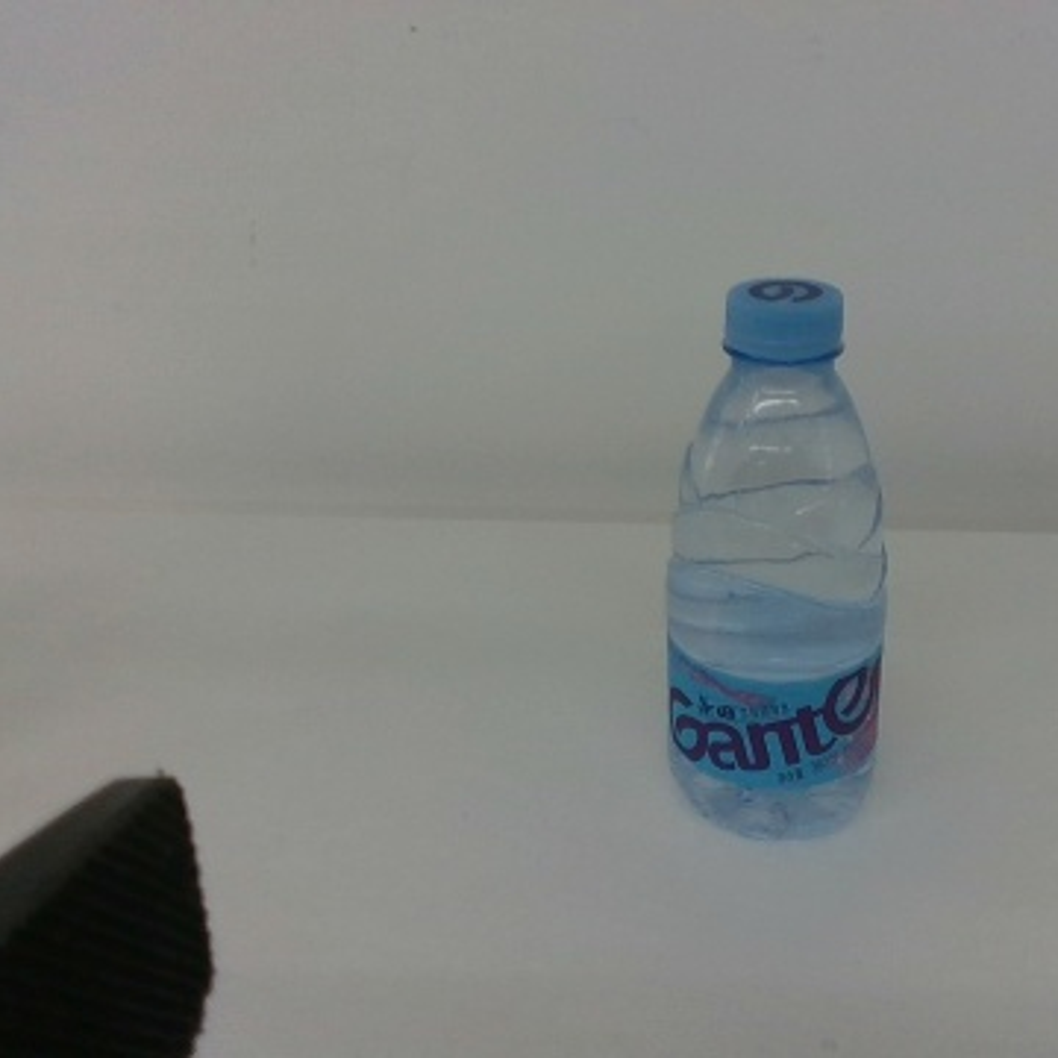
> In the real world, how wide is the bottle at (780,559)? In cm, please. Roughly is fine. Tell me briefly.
roughly 6 cm
